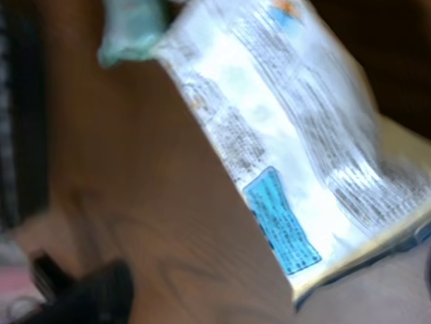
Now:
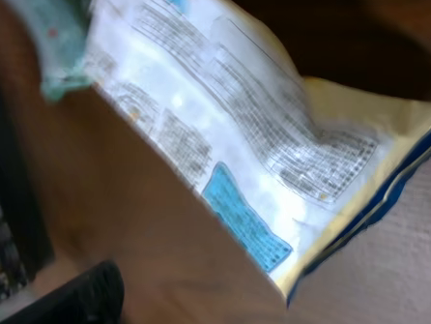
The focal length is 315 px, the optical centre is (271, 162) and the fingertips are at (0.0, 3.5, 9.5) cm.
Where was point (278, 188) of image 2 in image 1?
[328, 204]
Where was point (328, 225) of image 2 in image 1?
[360, 246]
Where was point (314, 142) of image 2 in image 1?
[375, 172]
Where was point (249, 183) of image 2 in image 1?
[299, 192]
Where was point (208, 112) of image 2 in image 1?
[275, 120]
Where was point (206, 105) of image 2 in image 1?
[275, 114]
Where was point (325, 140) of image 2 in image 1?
[385, 173]
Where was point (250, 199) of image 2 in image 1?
[294, 207]
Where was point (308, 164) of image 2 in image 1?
[362, 189]
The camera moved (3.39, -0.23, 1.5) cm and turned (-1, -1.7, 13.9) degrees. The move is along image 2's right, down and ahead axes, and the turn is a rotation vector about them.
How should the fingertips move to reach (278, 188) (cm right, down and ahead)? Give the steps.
In image 1: (328, 204)
Lens distortion: small
Corrected for the turn = (328, 204) rotated by (1, 1.7, -13.9) degrees = (345, 183)
Shift in x = 345 − 278 = 67 px
Pixels from centre = 345 − 271 = 74 px
Depth = (focal length × move right − pixels from centre × move ahead) ÷ shift = (315 × 3.39 − 74 × 1.5) ÷ 67 = (1067.85 − 111) ÷ 67 = 956.85 ÷ 67 = 14.3 cm
Right of the camera = (x − centre x) × depth ÷ focal length = (278 − 271) × 14.3 ÷ 315 = 0.3 cm
Down from the camera = (y − centre y) × depth ÷ focal length = (188 − 162) × 14.3 ÷ 315 = 1.2 cm
Offset = (right, down, depth) − fingertips = (0.3, 1.2, 14.3) − (0.0, 3.5, 9.5) = (0.3, -2.3, 4.8) cm
Would closing now pinch that exact spot? no
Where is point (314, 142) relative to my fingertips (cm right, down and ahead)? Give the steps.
In image 1: (375, 172)
Lens distortion: small
Corrected for the turn = (375, 172) rotated by (1, 1.7, -13.9) degrees = (384, 140)
Shift in x = 384 − 314 = 70 px
Pixels from centre = 384 − 271 = 113 px
Depth = (focal length × move right − pixels from centre × move ahead) ÷ shift = (315 × 3.39 − 113 × 1.5) ÷ 70 = (1067.85 − 169.5) ÷ 70 = 898.35 ÷ 70 = 12.8 cm
Right of the camera = (x − centre x) × depth ÷ focal length = (314 − 271) × 12.8 ÷ 315 = 1.7 cm
Down from the camera = (y − centre y) × depth ÷ focal length = (142 − 162) × 12.8 ÷ 315 = -0.8 cm
Offset = (right, down, depth) − fingertips = (1.7, -0.8, 12.8) − (0.0, 3.5, 9.5) = (1.7, -4.3, 3.3) cm
Would closing now pinch that exact spot? no
